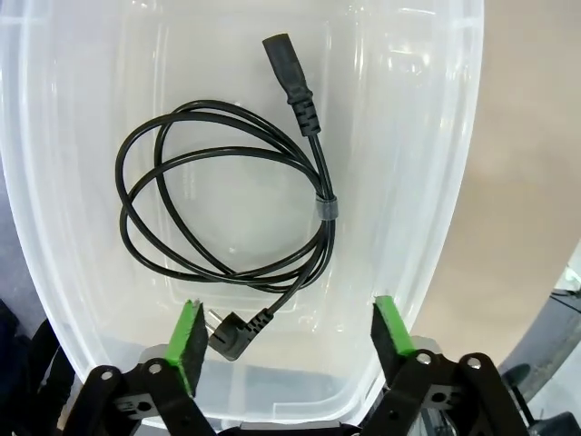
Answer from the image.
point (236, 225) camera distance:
25.5 cm.
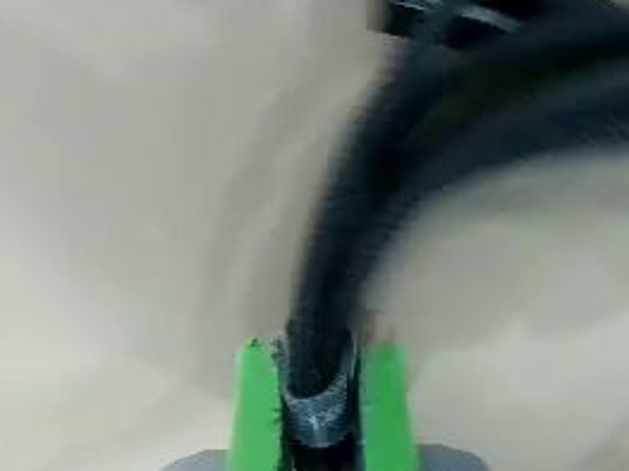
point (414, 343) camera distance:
16.0 cm.
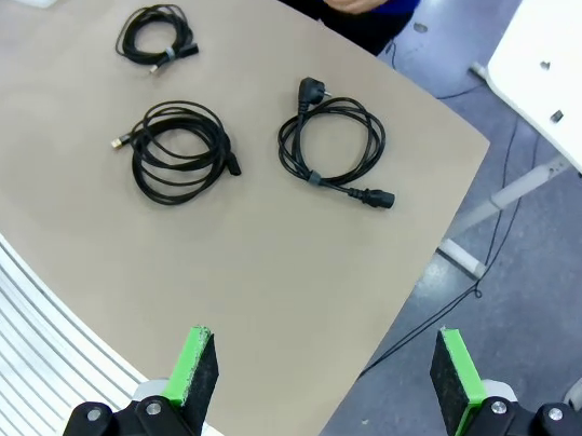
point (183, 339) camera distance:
45.1 cm.
